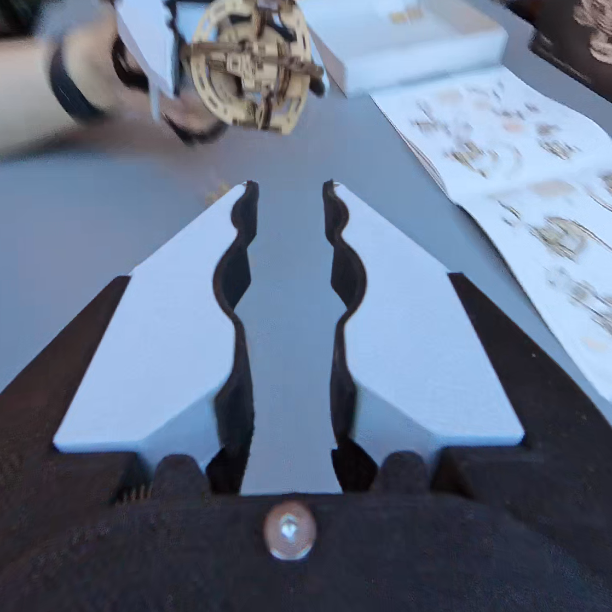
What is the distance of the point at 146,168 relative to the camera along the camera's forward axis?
35.6cm

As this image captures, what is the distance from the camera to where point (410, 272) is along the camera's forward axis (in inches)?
3.74

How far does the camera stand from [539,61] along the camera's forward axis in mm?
413

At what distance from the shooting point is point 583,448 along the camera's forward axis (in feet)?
0.223

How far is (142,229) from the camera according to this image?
0.316 m

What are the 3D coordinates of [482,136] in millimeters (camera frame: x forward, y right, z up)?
(338, 142, 139)

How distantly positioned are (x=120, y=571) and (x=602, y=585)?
51 millimetres

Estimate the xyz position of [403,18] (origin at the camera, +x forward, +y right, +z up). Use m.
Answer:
(0.480, 0.118, 0.350)

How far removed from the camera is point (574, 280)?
10.41 inches

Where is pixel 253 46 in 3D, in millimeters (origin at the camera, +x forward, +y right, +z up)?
(157, -21, 103)

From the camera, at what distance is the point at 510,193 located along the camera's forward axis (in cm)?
30.3

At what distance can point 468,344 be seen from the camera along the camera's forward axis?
0.267 feet

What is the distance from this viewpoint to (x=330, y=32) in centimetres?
47.2
